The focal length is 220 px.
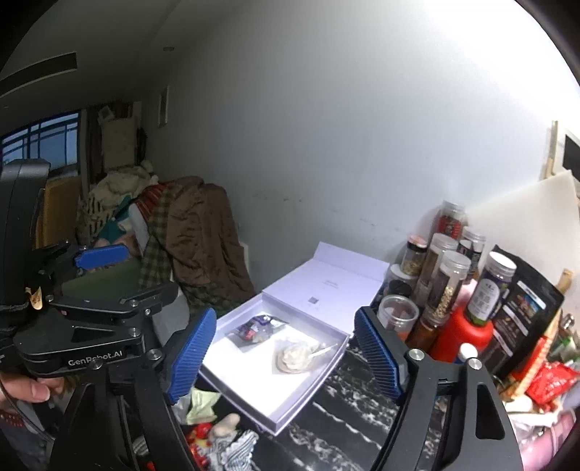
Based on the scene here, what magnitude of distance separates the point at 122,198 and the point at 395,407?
2.216 meters

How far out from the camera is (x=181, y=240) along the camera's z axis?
80.1cm

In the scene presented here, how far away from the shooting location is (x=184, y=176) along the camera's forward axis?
1.407 meters

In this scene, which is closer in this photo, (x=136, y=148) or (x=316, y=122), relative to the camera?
(x=316, y=122)

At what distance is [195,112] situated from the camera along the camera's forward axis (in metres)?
1.133

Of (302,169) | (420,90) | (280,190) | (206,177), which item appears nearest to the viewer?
(420,90)

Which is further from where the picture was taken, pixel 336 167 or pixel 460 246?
pixel 336 167

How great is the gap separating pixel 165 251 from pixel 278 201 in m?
0.480

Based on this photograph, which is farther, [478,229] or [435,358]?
[478,229]

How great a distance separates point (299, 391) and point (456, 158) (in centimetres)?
59.8

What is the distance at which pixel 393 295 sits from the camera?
423mm

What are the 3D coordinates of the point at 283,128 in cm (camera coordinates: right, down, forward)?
(-1.1, -42.8, 72.0)

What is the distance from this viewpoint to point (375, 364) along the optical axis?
88 mm

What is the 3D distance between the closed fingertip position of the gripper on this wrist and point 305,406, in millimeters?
289

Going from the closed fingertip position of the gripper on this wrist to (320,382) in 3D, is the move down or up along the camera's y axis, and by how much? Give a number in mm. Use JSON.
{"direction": "down", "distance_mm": 205}

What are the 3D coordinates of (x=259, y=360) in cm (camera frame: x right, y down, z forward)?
(-5.2, 21.8, 38.9)

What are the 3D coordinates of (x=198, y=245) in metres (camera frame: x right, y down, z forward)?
(-0.360, -0.007, 0.863)

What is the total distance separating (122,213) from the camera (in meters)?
1.433

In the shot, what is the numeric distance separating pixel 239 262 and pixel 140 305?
2.975 ft

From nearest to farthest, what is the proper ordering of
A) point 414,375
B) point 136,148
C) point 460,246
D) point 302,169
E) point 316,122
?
1. point 414,375
2. point 460,246
3. point 316,122
4. point 302,169
5. point 136,148

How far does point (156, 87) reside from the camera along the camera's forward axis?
1633 millimetres

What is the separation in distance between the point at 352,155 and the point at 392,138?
131 millimetres

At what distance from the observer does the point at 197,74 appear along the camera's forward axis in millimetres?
1031

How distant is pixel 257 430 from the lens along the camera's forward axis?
256mm

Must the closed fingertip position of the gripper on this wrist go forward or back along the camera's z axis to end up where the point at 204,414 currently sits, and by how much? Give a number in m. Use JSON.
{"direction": "forward", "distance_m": 0.126}

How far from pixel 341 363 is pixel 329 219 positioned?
44.6 cm

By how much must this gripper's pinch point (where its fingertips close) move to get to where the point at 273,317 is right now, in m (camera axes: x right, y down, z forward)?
(-0.029, 0.111, 0.323)
